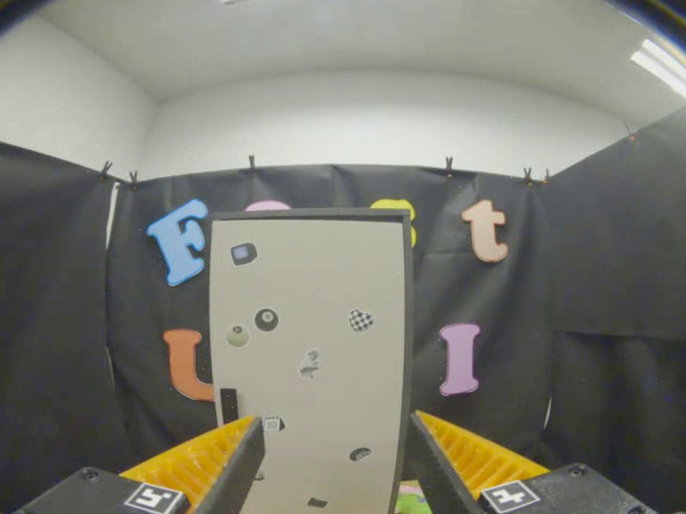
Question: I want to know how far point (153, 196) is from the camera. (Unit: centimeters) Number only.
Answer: 122.5

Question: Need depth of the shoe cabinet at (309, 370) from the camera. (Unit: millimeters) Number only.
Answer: 558

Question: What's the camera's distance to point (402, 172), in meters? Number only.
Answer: 1.246

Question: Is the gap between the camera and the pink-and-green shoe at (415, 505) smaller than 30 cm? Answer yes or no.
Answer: No

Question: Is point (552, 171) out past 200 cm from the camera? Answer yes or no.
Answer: No

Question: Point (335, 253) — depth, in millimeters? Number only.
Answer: 610

